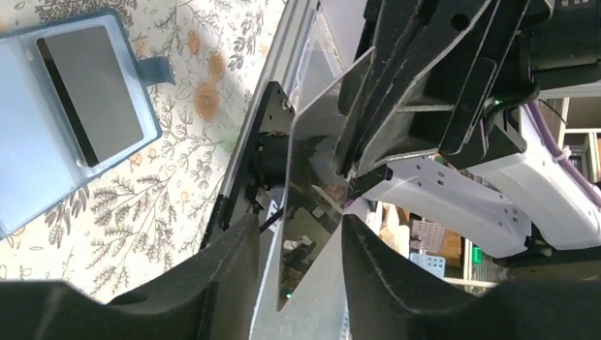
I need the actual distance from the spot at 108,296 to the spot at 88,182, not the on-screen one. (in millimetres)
87

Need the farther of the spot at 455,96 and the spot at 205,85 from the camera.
spot at 205,85

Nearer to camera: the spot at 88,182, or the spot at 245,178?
spot at 88,182

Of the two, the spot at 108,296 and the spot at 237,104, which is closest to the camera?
spot at 108,296

